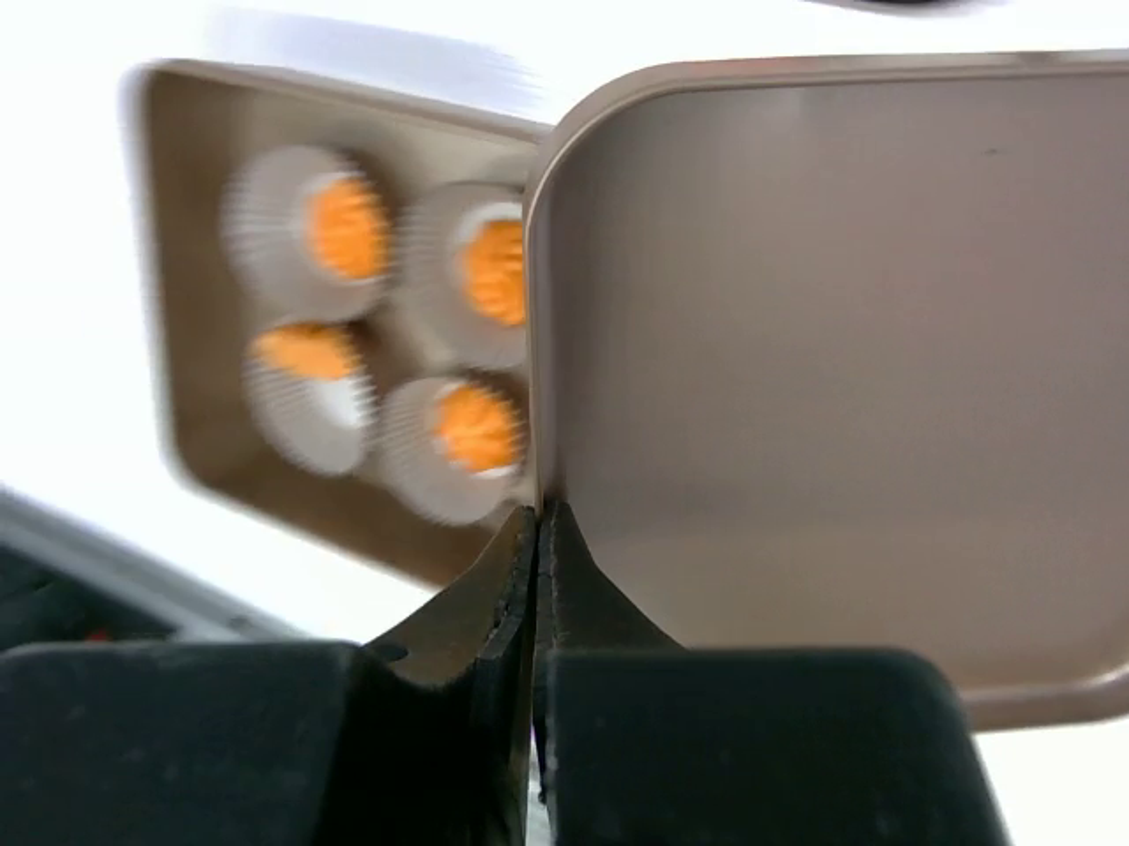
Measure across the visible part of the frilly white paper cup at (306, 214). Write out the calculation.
True size ≈ 7.3 cm
Edges: (306, 147), (306, 319)
Size in pixels = 319 − 147 = 172 px
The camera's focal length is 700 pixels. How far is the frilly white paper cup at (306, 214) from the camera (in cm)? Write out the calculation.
Distance from the camera = focal length × true size ÷ size in pixels = 700 × 7.3 ÷ 172 = 29.7 cm
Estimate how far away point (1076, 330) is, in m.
0.139
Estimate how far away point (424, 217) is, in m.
0.281
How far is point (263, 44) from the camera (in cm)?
28.5
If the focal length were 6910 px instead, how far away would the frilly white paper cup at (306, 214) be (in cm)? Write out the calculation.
Distance from the camera = focal length × true size ÷ size in pixels = 6910 × 7.3 ÷ 172 = 293.3 cm
